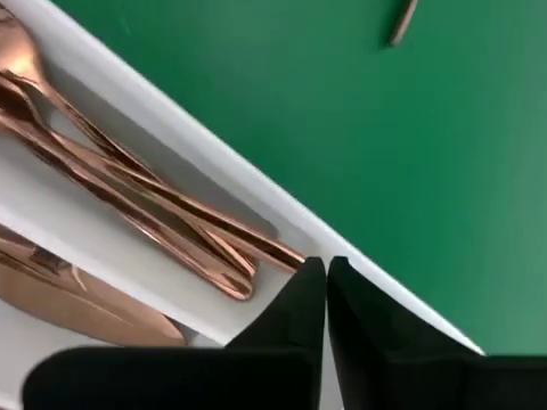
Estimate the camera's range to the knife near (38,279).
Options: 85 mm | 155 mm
155 mm
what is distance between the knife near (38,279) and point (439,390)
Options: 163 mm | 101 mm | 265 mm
163 mm
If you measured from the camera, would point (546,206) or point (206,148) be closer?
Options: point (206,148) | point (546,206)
point (206,148)
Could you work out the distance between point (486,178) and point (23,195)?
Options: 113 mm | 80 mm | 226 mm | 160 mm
226 mm
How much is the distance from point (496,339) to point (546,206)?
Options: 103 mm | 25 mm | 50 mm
103 mm
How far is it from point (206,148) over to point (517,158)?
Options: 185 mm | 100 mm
185 mm
